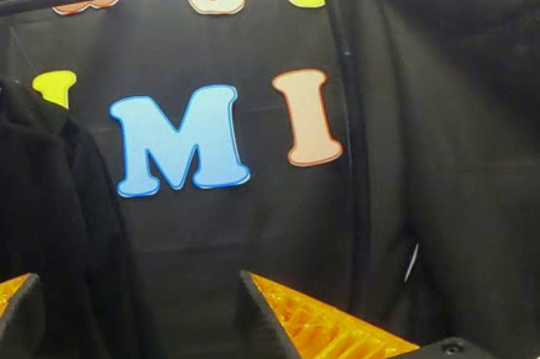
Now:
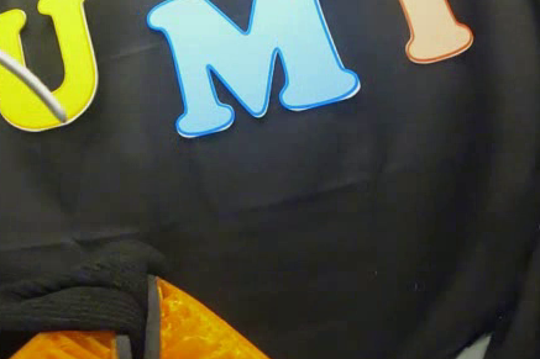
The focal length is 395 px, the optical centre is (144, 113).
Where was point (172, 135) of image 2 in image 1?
[114, 193]
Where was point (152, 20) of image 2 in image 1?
[113, 110]
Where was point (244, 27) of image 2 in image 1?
[176, 127]
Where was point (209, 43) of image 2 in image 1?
[150, 134]
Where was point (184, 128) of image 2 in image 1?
[123, 190]
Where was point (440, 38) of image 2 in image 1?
[316, 149]
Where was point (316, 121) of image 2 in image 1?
[216, 197]
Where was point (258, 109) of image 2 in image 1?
[177, 184]
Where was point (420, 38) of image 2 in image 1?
[301, 148]
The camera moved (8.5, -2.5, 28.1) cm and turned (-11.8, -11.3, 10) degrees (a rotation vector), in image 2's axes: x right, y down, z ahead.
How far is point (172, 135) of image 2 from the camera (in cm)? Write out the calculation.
In image 1: (114, 193)
Lens distortion: too large to triangulate
Estimated depth ≈ 68.2 cm
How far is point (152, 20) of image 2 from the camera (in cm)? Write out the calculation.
In image 1: (113, 110)
Lens distortion: too large to triangulate
Estimated depth ≈ 69.6 cm
